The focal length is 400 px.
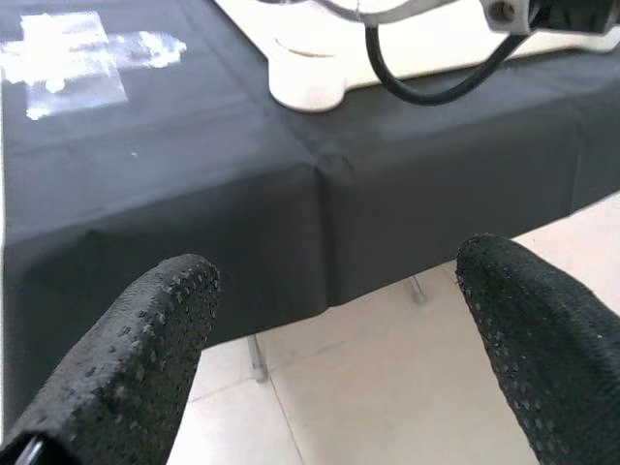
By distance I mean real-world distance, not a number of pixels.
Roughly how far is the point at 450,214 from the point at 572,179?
14.2cm

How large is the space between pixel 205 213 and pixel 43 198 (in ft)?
0.25

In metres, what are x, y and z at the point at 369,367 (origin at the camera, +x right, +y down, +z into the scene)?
(0.119, 0.289, 0.838)

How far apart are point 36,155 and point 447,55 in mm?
291

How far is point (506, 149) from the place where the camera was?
287mm

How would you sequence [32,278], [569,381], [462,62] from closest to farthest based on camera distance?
[569,381] → [32,278] → [462,62]

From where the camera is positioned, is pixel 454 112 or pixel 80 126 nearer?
pixel 80 126

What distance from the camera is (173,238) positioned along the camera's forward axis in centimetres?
20.1

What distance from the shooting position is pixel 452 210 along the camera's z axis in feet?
0.94

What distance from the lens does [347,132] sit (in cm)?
24.5

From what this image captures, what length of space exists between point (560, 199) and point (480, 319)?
0.32 meters

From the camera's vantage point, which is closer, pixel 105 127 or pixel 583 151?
pixel 105 127

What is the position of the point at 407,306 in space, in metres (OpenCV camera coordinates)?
(0.223, 0.177, 0.935)

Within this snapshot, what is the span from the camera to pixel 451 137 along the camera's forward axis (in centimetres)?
26.1

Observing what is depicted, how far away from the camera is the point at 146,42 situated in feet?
1.00

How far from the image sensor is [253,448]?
0.73m

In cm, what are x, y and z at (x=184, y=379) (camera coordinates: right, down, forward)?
(-2.6, 2.9, 7.8)

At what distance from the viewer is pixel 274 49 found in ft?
0.76

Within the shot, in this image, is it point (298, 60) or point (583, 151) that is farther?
point (583, 151)

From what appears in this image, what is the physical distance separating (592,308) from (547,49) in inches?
15.66

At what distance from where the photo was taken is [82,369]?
0.189 feet

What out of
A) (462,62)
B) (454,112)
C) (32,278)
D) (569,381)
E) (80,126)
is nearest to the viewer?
(569,381)

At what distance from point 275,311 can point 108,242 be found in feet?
0.36
